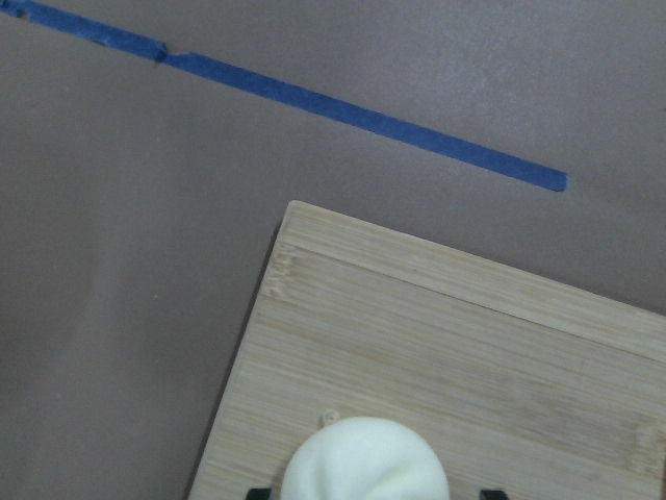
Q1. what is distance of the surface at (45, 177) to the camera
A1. 21.1 cm

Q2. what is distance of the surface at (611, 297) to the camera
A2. 21.7 cm

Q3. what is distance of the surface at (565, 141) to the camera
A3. 22.6 cm

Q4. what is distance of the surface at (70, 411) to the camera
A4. 20.0 cm

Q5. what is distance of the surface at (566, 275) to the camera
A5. 21.8 cm

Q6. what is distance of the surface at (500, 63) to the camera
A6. 23.0 cm

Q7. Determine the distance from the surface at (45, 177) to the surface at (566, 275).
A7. 23.6 cm

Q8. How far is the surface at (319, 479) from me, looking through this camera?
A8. 15.9 cm

